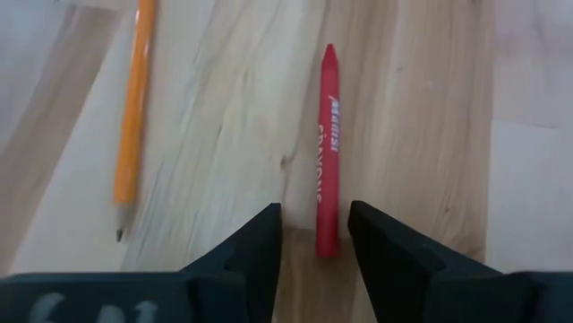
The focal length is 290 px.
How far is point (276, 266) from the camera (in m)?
0.088
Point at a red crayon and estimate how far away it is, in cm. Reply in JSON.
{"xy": [328, 152], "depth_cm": 10.5}
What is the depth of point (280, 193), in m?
0.108
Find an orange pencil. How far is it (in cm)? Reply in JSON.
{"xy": [132, 117], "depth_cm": 11.7}
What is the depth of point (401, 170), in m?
0.107
